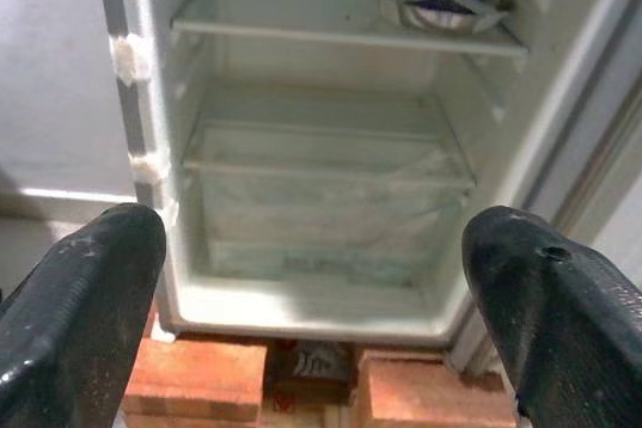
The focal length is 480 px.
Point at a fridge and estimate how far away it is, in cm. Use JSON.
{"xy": [282, 203], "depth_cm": 66.2}
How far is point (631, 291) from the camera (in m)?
0.07
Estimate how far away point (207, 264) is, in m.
0.74
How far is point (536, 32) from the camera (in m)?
0.49
